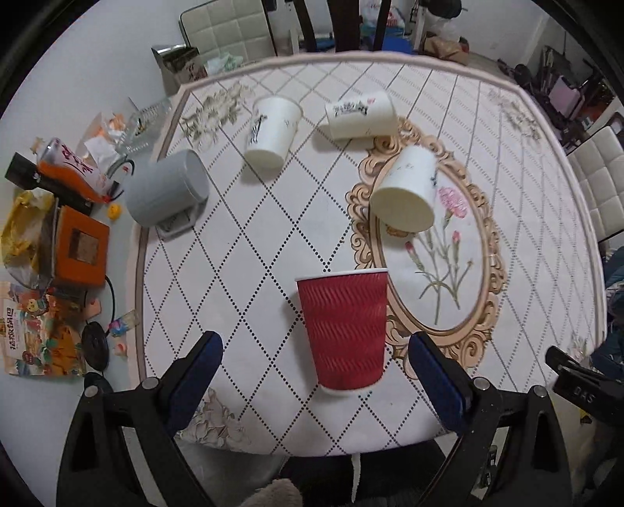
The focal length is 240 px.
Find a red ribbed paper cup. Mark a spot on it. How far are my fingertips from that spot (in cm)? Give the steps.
Where the fingertips would meet: at (313, 326), depth ≈ 13.1 cm
Red ribbed paper cup: at (345, 330), depth ≈ 18.9 cm
Forward = object depth - fingertip depth = 18.9 - 13.1 = 5.8 cm
Right of the fingertips ≈ 2.6 cm
Down from the fingertips ≈ 1.9 cm
Distance = sqrt(forward^2 + right^2 + down^2) = sqrt(5.8^2 + 2.6^2 + 1.9^2) = 6.6 cm
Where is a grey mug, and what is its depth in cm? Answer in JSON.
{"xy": [168, 187], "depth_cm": 24.5}
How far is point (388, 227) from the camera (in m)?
0.28
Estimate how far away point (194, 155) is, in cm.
27.3
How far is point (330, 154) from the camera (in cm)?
31.0
